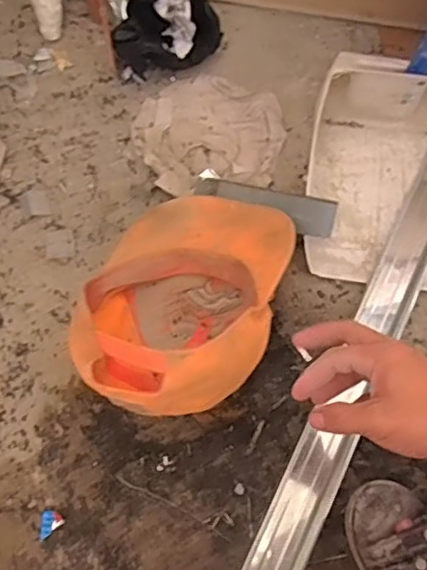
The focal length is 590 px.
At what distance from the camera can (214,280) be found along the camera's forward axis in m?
0.614

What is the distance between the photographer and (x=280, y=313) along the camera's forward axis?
2.083 feet

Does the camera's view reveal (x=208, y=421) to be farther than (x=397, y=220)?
No

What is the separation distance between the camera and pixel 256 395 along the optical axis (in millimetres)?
607

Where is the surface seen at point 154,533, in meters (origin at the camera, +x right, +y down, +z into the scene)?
(-0.056, 0.233, 0.553)

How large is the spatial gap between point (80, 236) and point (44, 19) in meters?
0.277

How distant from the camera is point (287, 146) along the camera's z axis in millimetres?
700

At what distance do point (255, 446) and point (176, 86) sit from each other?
1.415 feet

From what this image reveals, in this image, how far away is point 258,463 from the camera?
1.914 feet

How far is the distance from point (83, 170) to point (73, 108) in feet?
0.274

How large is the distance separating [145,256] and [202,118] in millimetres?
201

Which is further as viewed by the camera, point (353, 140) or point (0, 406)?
point (353, 140)

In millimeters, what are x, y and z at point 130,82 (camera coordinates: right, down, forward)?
(-101, -245, 719)

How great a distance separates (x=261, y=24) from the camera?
30.06 inches

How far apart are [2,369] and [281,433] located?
0.288 m

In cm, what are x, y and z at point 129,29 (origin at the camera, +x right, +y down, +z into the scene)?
(-9.6, -29.1, 67.9)

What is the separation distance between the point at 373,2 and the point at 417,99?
0.559 feet

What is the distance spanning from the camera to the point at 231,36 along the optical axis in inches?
29.74

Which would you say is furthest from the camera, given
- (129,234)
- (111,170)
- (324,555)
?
(111,170)

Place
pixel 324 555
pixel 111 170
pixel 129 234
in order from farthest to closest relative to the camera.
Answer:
pixel 111 170 → pixel 129 234 → pixel 324 555

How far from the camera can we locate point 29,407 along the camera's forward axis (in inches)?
23.04

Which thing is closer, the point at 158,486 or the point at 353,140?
the point at 158,486

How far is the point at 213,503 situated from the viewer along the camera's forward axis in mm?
565
